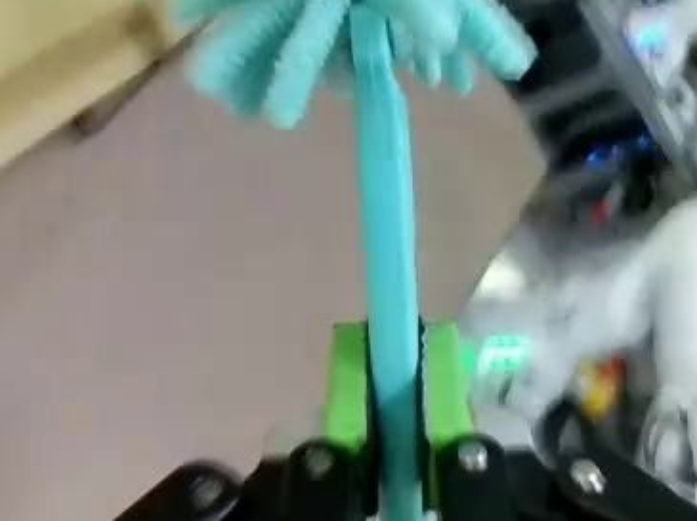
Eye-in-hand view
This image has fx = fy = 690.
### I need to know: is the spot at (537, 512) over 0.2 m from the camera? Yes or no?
no

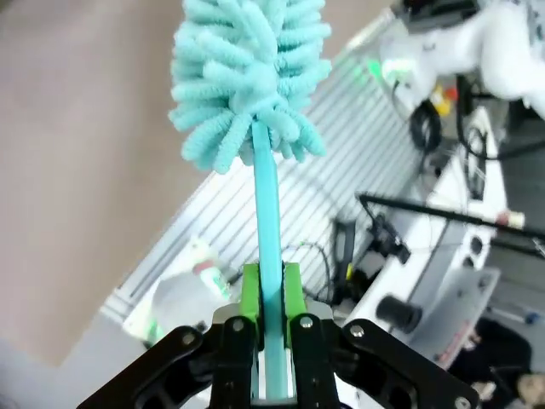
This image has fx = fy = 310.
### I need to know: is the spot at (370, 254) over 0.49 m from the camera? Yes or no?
yes

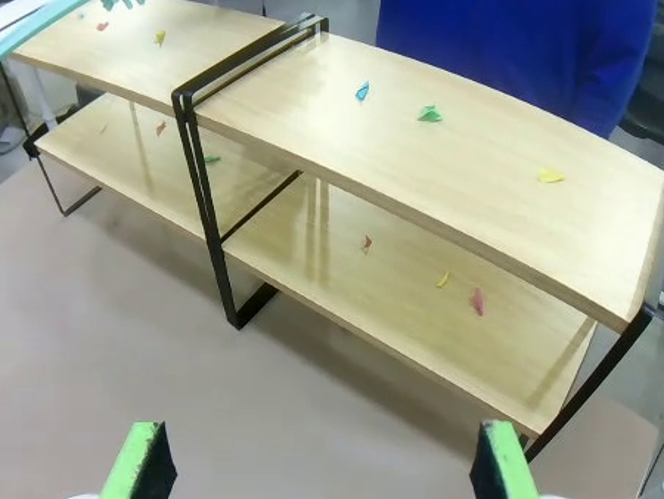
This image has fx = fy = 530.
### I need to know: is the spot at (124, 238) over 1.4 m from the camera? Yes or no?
no

